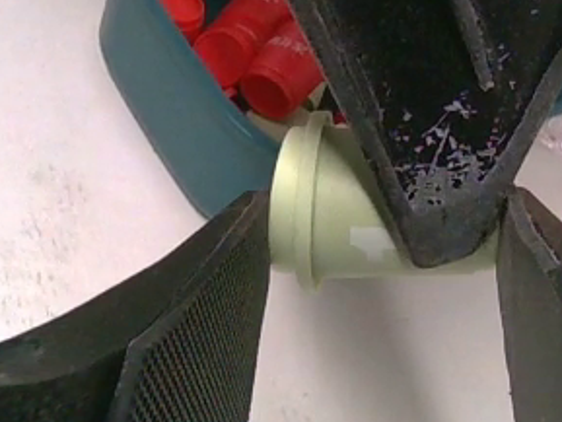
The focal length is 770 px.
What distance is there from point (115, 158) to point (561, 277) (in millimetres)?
246

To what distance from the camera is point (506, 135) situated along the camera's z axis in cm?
11.3

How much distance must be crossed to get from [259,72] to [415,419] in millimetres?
149

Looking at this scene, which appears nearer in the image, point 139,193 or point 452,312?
point 139,193

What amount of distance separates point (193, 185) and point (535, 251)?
0.209m

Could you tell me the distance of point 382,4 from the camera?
0.339 feet

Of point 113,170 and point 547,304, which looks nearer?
point 547,304

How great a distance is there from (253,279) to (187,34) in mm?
204

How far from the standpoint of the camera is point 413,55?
0.107m

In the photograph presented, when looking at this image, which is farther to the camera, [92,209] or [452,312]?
[452,312]

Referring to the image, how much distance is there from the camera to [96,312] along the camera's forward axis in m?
0.093

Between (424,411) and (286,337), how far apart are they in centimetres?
6.3

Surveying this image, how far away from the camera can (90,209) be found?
29.8cm

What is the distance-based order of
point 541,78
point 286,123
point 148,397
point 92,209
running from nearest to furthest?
point 148,397 → point 541,78 → point 92,209 → point 286,123

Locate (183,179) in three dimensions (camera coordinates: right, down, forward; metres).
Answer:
(-0.037, -0.013, 0.304)

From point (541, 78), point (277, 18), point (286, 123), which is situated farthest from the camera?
point (277, 18)

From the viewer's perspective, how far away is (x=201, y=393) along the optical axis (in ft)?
0.326

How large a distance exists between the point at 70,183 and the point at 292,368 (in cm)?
10.8

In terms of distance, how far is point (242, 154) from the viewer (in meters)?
0.269

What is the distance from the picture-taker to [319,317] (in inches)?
12.33

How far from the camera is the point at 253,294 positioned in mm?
132

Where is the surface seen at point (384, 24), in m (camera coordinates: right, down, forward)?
(0.014, -0.026, 0.105)

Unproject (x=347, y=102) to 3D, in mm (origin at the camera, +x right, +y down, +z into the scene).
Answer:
(10, -16, 112)
